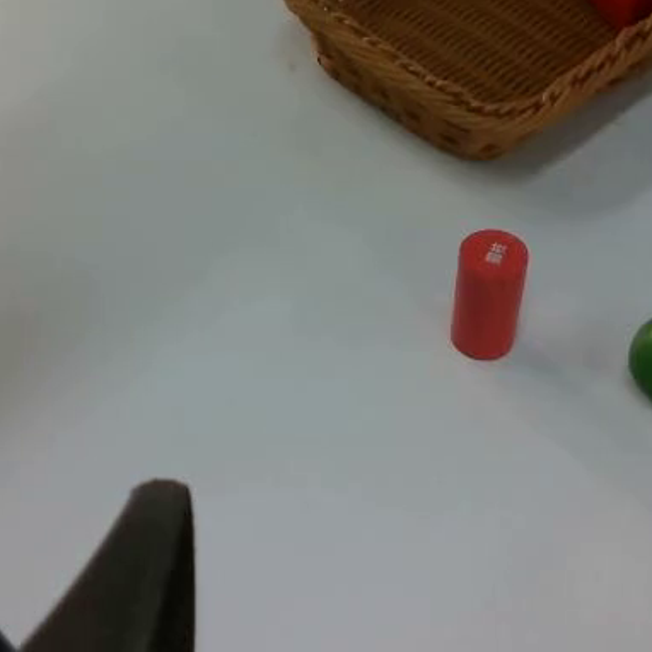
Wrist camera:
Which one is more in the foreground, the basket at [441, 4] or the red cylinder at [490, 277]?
The red cylinder
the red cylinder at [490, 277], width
27 mm
